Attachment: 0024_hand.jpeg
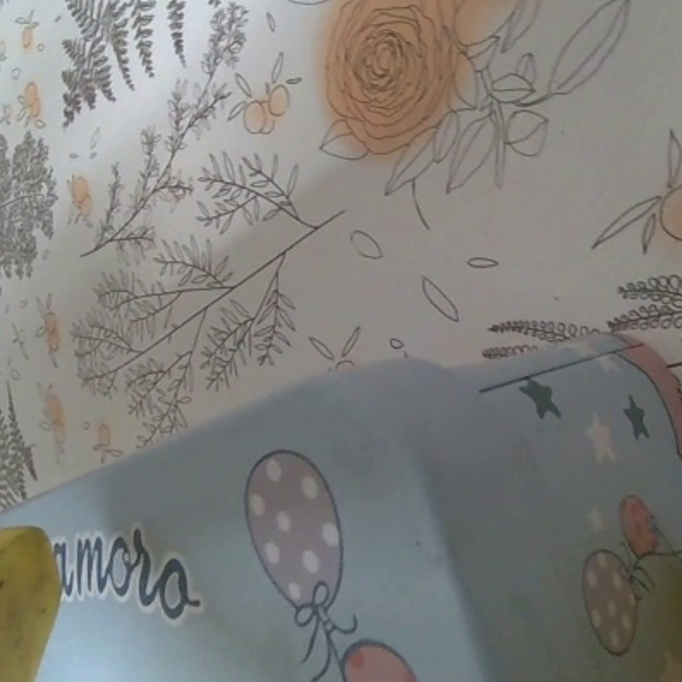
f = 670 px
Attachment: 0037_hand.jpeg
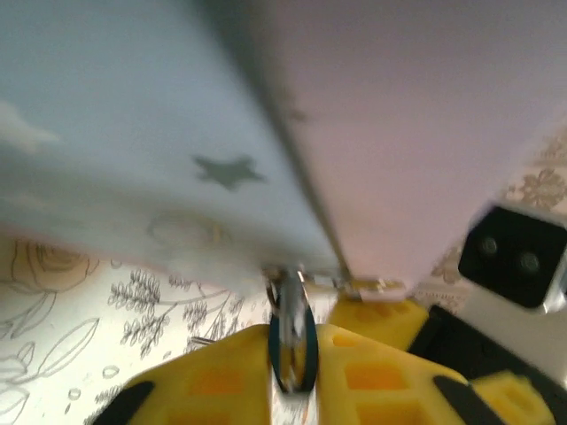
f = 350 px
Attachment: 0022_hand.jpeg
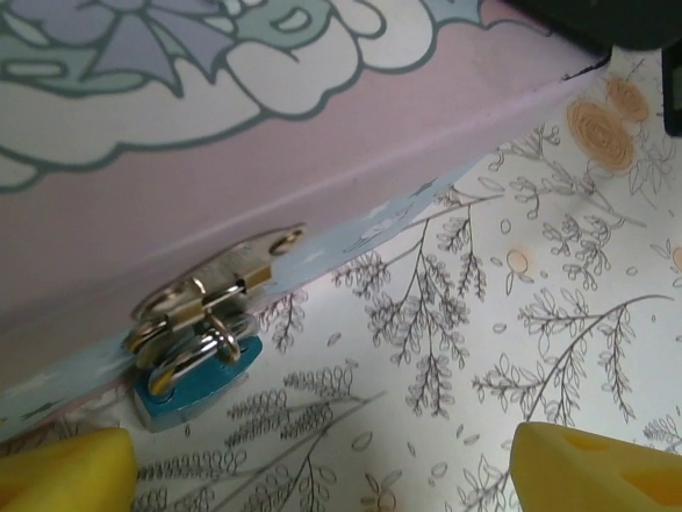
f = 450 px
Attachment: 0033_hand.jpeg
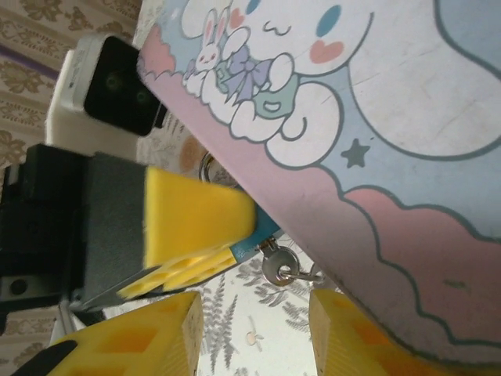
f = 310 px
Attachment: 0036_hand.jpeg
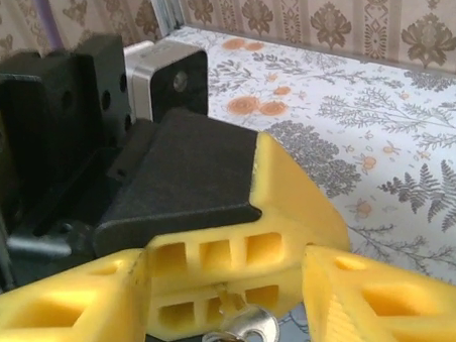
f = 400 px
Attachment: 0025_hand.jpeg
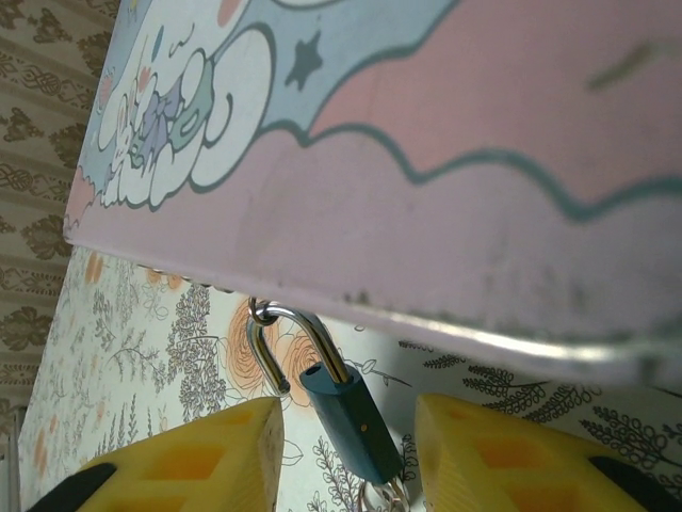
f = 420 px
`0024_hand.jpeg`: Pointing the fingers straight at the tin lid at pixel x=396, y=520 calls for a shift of 1 millimetre right and 26 millimetres up.
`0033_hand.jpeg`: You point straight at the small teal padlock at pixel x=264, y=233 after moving 3 millimetres right and 11 millimetres up.
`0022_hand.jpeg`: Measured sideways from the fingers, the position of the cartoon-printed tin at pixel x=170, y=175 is 16 millimetres left.
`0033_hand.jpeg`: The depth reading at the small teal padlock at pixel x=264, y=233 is 110 millimetres.
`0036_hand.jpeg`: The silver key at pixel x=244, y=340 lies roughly 31 millimetres from the fingertips.
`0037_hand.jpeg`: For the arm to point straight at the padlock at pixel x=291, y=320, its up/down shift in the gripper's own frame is 17 millimetres up.
